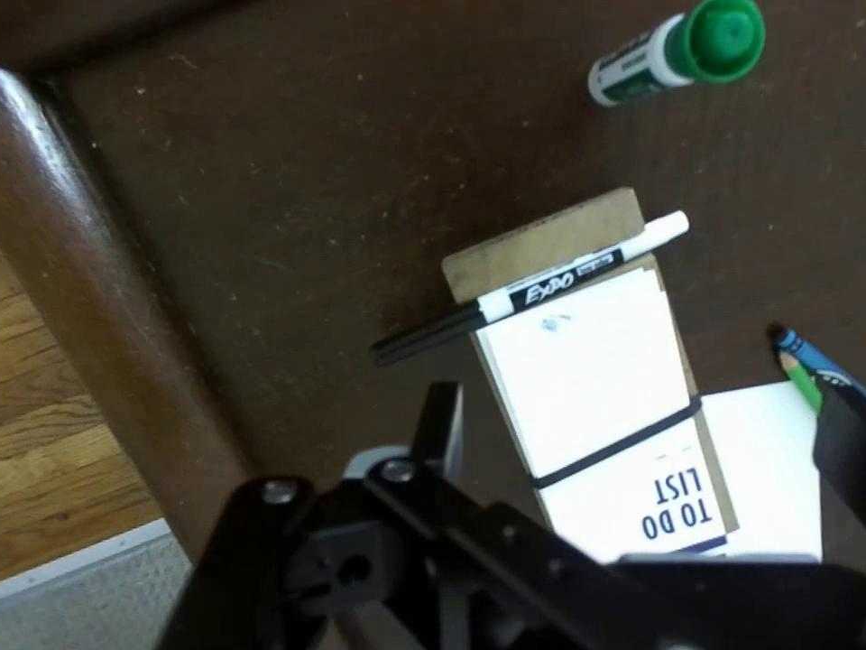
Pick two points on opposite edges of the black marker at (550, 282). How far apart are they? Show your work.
Real span ≈ 13.9 cm
Edges: (374, 360), (687, 223)
Span in pixels = √((687 - 374)² + (360 - 223)²) = 342 px
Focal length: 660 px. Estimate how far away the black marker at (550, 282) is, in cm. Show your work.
Depth = focal length × real span / span in pixels = 660 × 13.9 / 342 = 26.8 cm
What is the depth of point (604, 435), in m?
0.28
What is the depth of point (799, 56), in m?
0.26
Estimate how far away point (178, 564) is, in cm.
104.6
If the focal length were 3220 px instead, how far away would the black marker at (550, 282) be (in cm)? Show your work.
Depth = focal length × real span / span in pixels = 3220 × 13.9 / 342 = 130.9 cm
